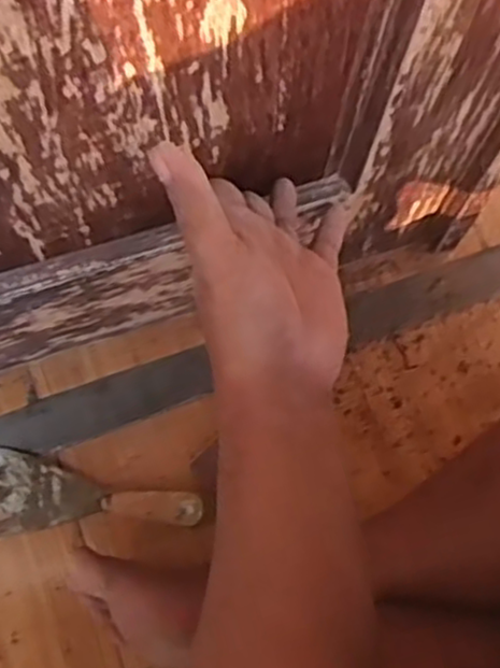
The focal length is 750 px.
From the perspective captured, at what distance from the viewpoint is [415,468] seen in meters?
0.622

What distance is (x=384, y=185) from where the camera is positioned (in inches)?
21.04

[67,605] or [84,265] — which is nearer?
[84,265]

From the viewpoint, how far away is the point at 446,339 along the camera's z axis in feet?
2.137

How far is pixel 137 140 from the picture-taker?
0.400 metres

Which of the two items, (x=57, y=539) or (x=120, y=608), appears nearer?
(x=120, y=608)

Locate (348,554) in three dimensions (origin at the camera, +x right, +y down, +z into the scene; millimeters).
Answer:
(48, 107, 357)

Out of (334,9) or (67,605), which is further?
(67,605)

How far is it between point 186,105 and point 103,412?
278 mm

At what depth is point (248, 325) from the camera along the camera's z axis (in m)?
0.350

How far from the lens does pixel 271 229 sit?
419 millimetres

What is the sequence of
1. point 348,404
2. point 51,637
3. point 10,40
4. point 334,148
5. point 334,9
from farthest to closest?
point 348,404
point 51,637
point 334,148
point 334,9
point 10,40

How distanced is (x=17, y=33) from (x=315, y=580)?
0.872 ft

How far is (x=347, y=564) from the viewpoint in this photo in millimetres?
355

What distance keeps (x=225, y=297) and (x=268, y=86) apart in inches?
4.75

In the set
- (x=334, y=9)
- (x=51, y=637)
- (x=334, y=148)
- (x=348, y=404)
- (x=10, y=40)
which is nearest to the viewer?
(x=10, y=40)

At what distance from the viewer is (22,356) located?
59.9 centimetres

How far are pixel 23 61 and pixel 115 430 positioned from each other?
0.325 metres

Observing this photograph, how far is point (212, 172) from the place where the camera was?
0.450 metres

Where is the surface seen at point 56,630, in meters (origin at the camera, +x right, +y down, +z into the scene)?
(-0.148, 0.226, 0.553)

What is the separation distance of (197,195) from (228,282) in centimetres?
4.1

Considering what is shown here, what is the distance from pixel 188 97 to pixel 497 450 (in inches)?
12.00

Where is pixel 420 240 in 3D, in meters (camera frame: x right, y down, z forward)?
(0.146, -0.078, 0.661)
